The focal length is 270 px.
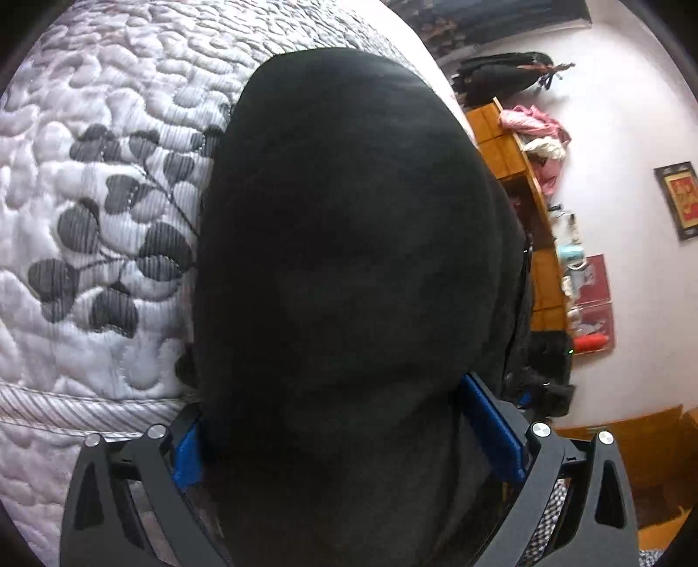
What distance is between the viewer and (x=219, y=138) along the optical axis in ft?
0.34

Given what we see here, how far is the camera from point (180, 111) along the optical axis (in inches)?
3.48

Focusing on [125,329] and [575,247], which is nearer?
[125,329]

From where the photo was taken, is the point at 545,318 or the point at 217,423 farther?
the point at 545,318

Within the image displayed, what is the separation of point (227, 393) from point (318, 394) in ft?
0.10

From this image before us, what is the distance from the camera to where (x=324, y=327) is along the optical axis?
0.08 meters

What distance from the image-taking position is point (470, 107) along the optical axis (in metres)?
1.76

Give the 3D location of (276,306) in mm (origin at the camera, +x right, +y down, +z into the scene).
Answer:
(-20, 3, 76)

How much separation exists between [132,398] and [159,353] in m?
0.02

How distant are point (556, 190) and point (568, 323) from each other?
116.3 centimetres

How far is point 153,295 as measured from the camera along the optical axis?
0.274 ft

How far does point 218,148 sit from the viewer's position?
0.341 ft

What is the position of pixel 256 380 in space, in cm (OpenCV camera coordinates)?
(-2.9, 2.7, 7.8)

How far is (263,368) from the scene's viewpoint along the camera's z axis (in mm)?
78

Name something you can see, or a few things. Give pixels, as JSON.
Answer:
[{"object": "folded pants", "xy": [345, 227]}]

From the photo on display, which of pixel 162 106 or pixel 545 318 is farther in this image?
pixel 545 318

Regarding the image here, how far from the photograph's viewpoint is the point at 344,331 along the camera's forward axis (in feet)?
0.26

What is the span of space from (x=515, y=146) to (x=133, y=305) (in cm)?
224.8
